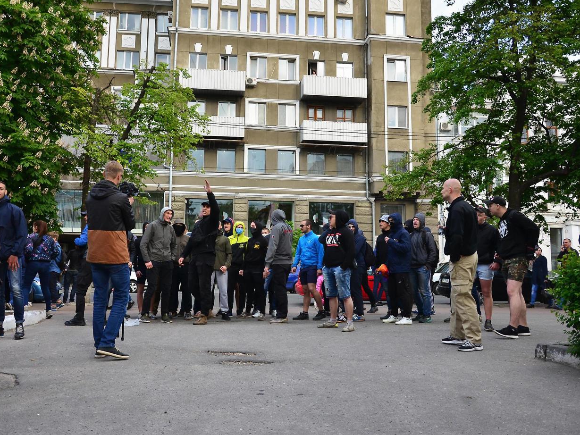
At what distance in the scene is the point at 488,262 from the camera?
9637mm

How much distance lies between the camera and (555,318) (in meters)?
12.9

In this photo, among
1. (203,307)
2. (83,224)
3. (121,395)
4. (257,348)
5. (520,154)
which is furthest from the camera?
(520,154)

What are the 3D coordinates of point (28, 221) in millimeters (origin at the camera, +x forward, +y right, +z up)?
(17755, -8132, -140)

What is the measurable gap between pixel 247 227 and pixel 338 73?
11547 mm

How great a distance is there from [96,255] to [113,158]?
1474cm

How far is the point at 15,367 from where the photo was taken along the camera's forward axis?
599 centimetres

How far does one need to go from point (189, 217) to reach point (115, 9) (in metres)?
16.7

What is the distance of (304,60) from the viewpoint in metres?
36.8

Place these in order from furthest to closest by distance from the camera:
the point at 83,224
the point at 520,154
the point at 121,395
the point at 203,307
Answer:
the point at 520,154
the point at 83,224
the point at 203,307
the point at 121,395

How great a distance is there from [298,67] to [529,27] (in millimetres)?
18150

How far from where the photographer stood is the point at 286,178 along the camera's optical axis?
35495 mm

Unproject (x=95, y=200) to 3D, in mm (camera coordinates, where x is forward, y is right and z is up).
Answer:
(6734, -2285, 197)

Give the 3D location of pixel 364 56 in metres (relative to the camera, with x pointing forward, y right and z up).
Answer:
(37.82, 4.81, 10.49)

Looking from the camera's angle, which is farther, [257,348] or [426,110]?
[426,110]

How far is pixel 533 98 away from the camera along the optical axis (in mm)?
22319

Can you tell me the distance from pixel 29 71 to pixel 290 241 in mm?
11077

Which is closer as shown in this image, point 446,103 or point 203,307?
point 203,307

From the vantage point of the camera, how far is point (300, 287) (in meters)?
18.6

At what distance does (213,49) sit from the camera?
118 feet

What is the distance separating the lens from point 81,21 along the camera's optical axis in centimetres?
2059

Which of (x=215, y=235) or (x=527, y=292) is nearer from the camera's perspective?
(x=215, y=235)

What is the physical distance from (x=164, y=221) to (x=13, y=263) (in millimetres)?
3456
